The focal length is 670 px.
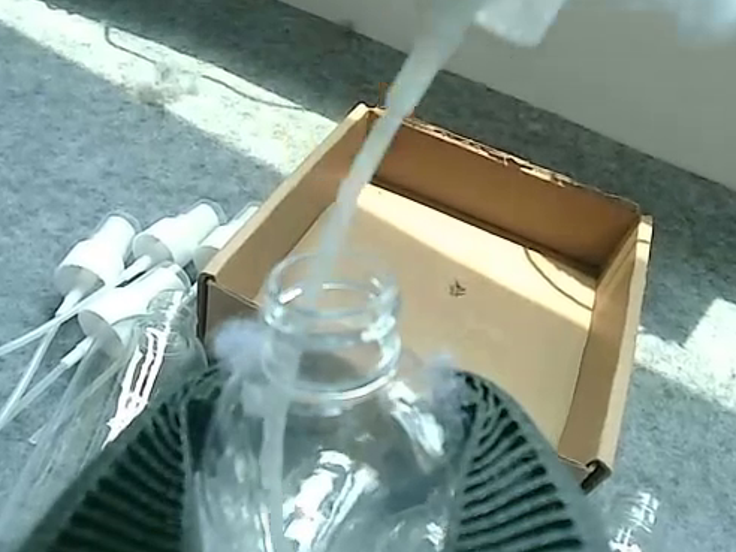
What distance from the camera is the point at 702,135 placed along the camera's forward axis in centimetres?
42.4

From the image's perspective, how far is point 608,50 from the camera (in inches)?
16.62

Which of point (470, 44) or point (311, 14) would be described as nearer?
point (470, 44)

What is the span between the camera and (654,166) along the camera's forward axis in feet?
1.427

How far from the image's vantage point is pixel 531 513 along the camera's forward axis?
8.9 centimetres

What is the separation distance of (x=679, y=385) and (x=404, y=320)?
12.6 cm

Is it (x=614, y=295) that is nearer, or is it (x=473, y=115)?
(x=614, y=295)

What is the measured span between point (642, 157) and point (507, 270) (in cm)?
16.8

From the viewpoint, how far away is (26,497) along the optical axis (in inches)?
8.51

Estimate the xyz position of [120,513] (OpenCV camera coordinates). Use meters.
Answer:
(-0.031, 0.030, 0.087)

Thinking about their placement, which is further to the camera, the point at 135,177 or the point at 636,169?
the point at 636,169

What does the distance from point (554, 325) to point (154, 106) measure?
0.248m

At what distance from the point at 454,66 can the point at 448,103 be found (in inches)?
1.79

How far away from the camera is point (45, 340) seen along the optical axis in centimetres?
25.4

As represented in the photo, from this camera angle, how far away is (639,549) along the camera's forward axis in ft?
0.800

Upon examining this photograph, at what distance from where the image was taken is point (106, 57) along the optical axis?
408 mm

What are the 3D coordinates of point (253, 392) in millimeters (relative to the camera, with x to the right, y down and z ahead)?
(-18, 18, 107)
